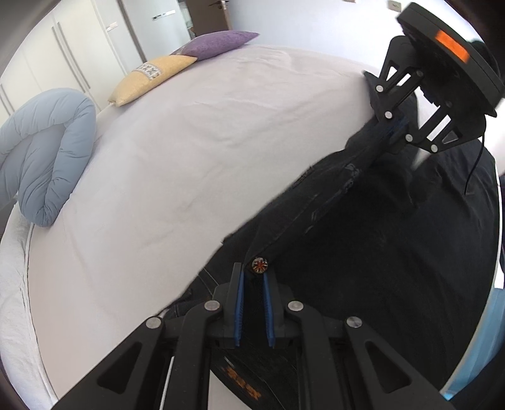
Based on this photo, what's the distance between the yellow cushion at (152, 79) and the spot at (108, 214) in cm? They're about 80.9 cm apart.
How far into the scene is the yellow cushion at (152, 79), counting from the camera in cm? Somewhere near 70.4 cm.
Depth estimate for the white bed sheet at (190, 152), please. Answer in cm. 37.4 cm, roughly.
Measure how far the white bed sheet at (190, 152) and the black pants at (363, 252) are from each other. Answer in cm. It comes to 36.0 cm.
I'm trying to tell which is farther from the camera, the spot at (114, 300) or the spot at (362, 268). I'd go with the spot at (114, 300).
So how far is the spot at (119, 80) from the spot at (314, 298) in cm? I get 285.0 cm.
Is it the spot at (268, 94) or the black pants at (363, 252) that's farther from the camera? The more distant is the spot at (268, 94).
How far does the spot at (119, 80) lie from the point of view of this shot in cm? 153.9 cm, roughly.
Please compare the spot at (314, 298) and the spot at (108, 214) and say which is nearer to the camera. The spot at (314, 298) is in front.
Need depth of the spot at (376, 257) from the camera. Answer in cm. Maybe 16.9 cm.
